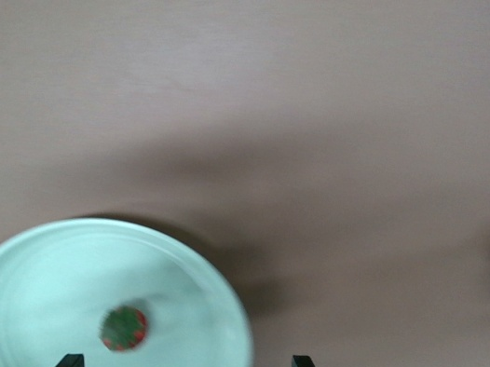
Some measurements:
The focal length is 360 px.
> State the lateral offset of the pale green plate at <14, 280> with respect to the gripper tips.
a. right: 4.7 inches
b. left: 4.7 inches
b. left: 4.7 inches
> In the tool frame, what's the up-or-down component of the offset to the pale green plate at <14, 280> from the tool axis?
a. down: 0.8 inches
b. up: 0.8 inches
b. up: 0.8 inches
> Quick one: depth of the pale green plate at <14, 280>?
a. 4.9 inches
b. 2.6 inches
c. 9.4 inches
c. 9.4 inches
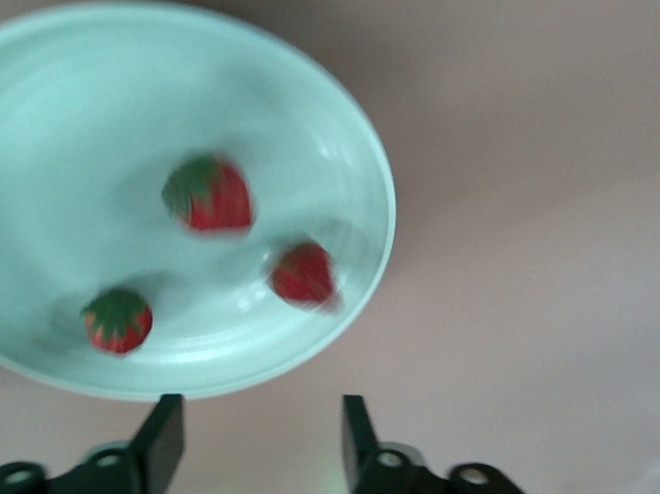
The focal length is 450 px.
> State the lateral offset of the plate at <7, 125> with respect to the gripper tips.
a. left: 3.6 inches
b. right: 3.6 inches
a. left: 3.6 inches
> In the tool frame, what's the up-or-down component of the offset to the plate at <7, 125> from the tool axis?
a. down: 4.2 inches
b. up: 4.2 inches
b. up: 4.2 inches
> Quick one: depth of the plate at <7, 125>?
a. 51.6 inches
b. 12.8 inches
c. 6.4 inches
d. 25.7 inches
c. 6.4 inches
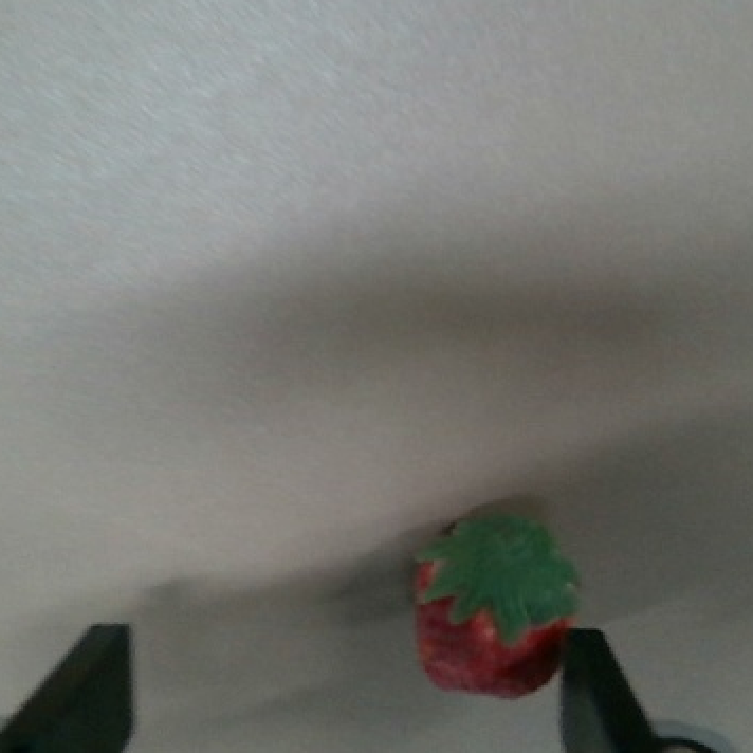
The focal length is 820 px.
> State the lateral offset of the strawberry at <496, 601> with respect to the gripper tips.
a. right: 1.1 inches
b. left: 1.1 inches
a. right: 1.1 inches
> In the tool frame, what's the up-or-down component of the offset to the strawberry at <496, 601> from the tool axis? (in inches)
up: 0.7 inches
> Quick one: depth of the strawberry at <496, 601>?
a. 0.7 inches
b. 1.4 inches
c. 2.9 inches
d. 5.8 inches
d. 5.8 inches
